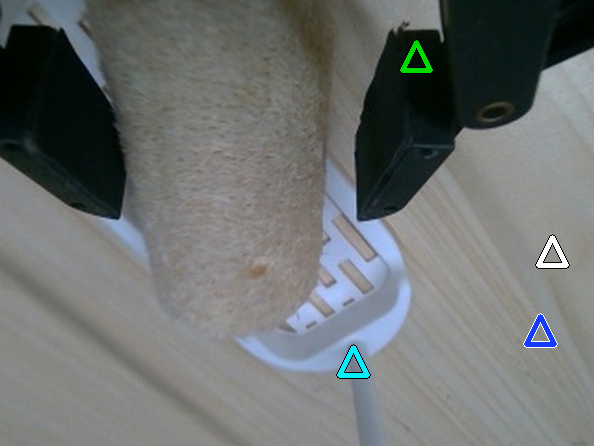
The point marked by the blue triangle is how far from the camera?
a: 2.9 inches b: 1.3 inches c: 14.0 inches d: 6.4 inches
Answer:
d: 6.4 inches
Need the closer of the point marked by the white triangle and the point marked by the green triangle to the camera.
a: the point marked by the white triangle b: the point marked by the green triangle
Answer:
b: the point marked by the green triangle
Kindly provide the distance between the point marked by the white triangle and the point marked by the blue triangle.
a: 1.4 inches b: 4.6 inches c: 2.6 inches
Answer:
a: 1.4 inches
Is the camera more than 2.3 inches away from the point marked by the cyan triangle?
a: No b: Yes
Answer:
b: Yes
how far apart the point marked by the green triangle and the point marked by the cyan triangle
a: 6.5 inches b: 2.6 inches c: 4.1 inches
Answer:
c: 4.1 inches
